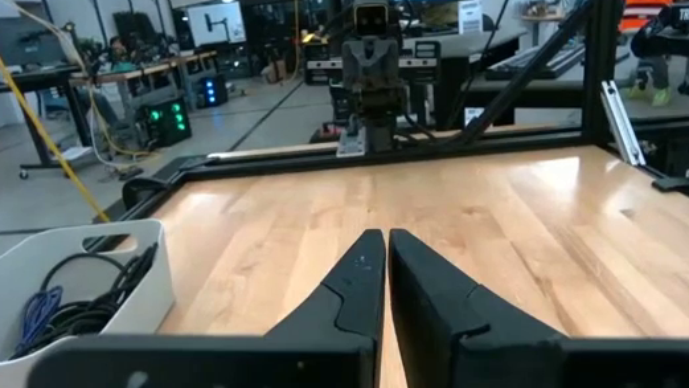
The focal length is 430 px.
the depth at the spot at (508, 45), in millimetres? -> Approx. 1237 millimetres
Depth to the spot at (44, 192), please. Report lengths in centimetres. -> Approx. 371.6 centimetres
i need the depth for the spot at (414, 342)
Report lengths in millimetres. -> Approx. 80 millimetres
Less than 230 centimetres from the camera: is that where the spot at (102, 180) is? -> No
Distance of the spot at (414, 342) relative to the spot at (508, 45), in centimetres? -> Approx. 133.1 centimetres
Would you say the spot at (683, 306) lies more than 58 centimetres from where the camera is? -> No
